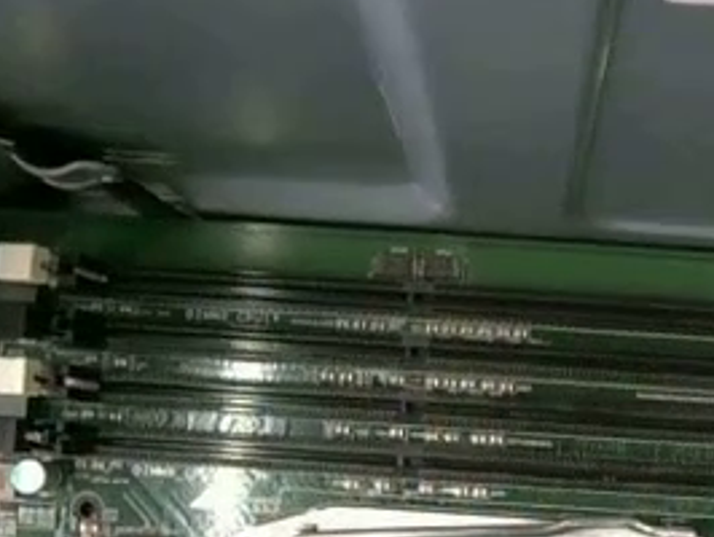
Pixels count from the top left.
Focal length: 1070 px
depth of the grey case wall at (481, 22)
4.5 inches

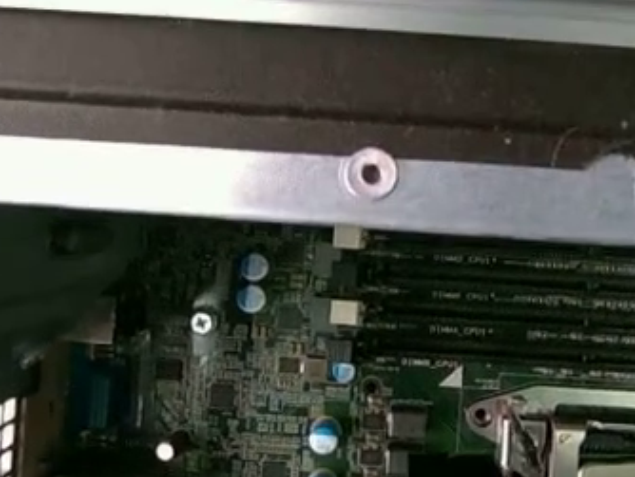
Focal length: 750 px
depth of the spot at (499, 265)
8.5 inches

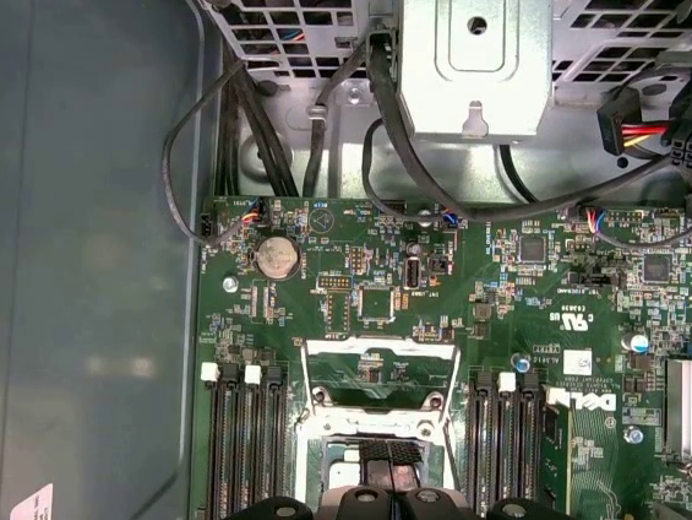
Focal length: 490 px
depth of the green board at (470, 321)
9.2 inches

